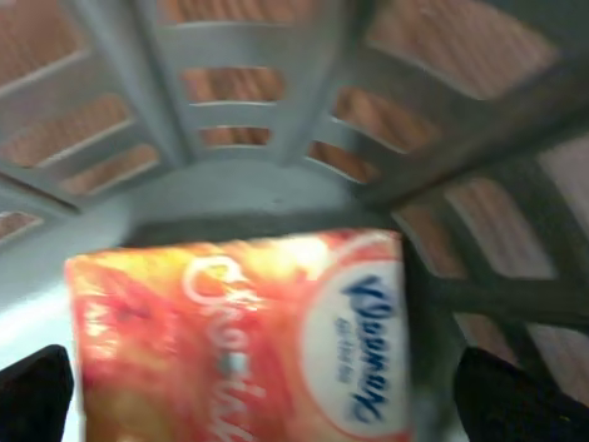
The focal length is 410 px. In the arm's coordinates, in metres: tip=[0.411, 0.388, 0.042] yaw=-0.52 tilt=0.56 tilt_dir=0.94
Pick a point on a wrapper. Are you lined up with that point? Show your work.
Wrapper: pixel (241, 333)
Where the gripper would land: (256, 369)
Offset right in the image ~ -0.004 m
Offset up in the image ~ 0.009 m
Image right, in the arm's axes = (cos(yaw), sin(yaw)) = (cos(-0.52), sin(-0.52)) = (0.868, -0.497)
Image up, in the arm's axes = (-sin(yaw), cos(yaw)) = (0.497, 0.868)
Move = offset right * image right + offset up * image up = -0.004 * (0.868, -0.497) + 0.009 * (0.497, 0.868) = (0.001, 0.010) m
Goal = tip + move = (0.411, 0.388) + (0.001, 0.010) = (0.412, 0.398) m
Distance to move = sqrt(0.001**2 + 0.010**2) = 0.010 m
Lined up (within 0.02 m)? 0.010 < 0.02, so yes
